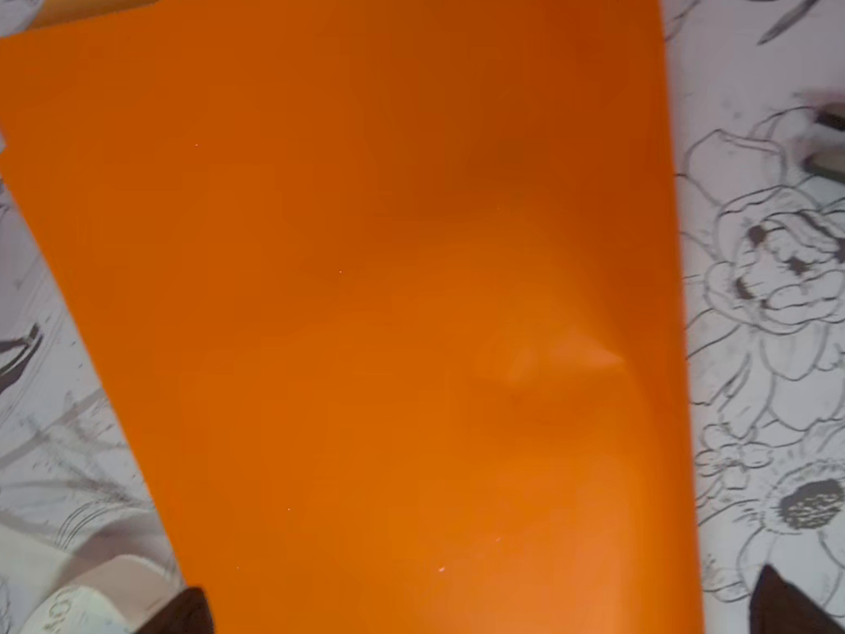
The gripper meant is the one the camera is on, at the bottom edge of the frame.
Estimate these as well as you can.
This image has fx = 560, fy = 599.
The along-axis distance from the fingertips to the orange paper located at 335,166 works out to 167 mm.
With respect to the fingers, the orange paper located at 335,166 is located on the left.
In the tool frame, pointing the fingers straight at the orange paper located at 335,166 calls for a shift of 58 mm to the left and 31 mm up.
